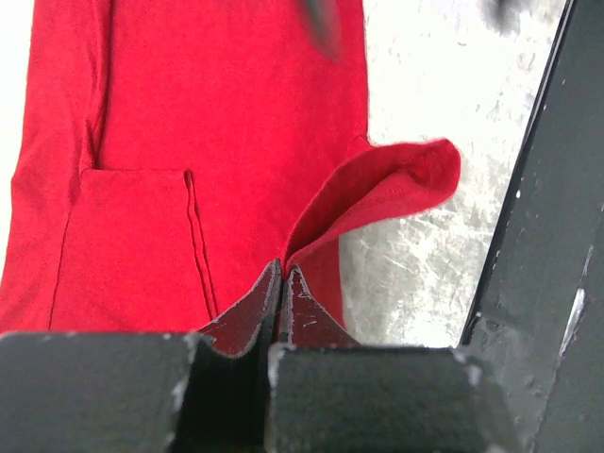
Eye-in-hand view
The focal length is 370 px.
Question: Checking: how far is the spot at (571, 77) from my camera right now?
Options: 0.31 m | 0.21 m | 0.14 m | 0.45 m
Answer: 0.31 m

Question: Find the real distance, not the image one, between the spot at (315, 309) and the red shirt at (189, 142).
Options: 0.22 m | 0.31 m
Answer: 0.31 m

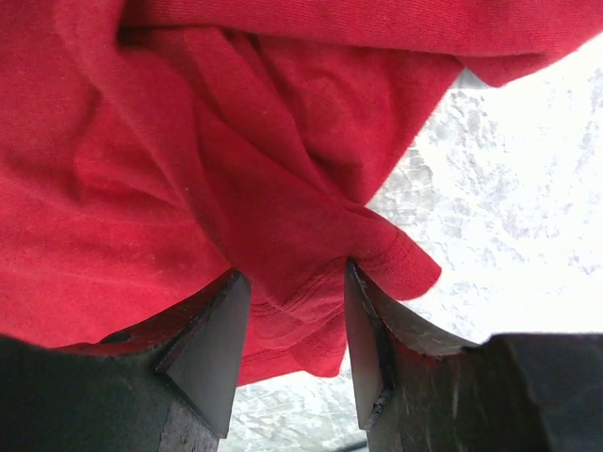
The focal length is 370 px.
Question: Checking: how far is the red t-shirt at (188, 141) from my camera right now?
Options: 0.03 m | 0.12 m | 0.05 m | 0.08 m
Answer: 0.12 m

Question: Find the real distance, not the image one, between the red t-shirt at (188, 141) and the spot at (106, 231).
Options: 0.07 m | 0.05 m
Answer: 0.07 m

